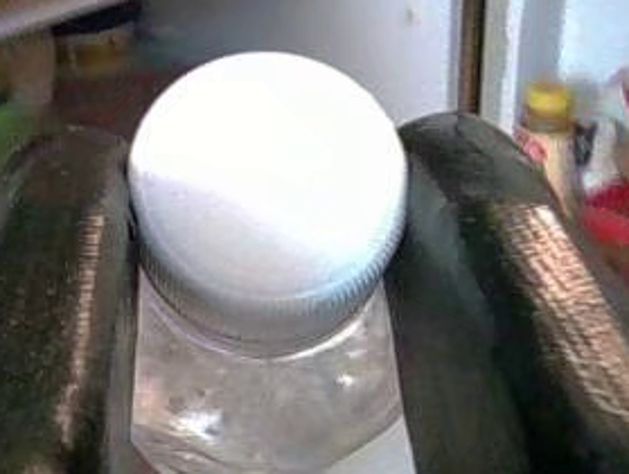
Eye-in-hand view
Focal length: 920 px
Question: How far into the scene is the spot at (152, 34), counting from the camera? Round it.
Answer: It's 86 cm away.

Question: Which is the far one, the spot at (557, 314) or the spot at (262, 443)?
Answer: The more distant is the spot at (262, 443).

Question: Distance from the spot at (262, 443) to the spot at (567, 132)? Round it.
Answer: I'd say 52 cm.

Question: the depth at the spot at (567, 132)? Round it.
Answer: It's 61 cm away.

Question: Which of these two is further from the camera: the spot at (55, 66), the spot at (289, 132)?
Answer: The spot at (55, 66) is the more distant one.

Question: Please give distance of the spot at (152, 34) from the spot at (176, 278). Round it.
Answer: That's roughly 81 cm.

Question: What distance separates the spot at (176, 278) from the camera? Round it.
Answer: About 9 cm.

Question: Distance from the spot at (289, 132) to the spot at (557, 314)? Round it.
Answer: Around 3 cm, point to point.

